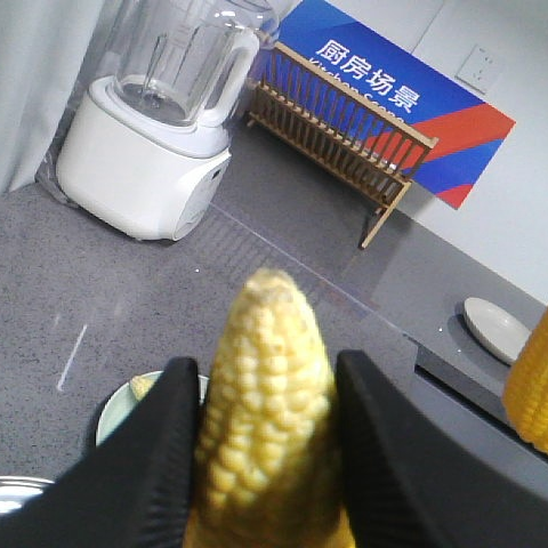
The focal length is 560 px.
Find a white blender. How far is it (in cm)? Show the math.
Pixel: (145, 154)
Edge pixels: (100, 77), (228, 131)
Size in pixels = sqrt((228 - 100)^2 + (131 - 77)^2) = 139 px
Physical size ≈ 19.9 cm
Depth = focal length * physical size / size in pixels = 560 * 19.9 / 139 = 80.2 cm
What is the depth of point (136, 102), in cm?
77.0
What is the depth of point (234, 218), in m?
1.05
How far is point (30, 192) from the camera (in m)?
0.80
